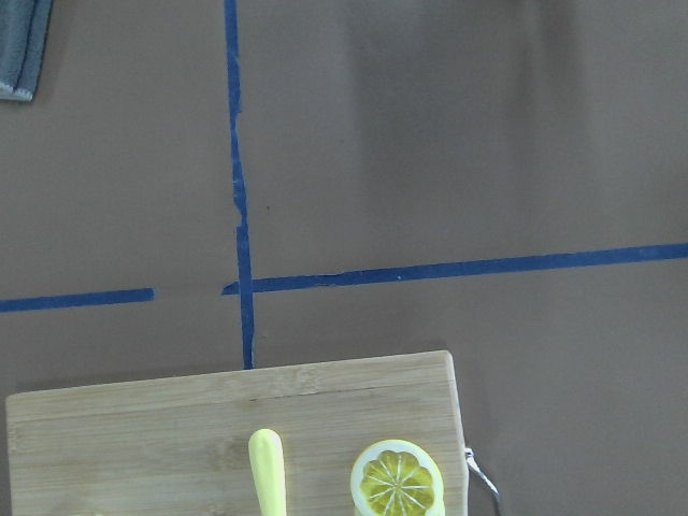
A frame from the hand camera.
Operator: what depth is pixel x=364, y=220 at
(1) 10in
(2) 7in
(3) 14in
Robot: 3
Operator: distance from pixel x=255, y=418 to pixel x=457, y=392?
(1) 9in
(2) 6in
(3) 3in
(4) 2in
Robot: 2
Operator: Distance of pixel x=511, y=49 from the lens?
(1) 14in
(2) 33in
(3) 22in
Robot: 1
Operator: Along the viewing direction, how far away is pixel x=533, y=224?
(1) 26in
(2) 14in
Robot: 2
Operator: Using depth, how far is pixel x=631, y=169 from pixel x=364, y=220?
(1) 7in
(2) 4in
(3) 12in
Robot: 1
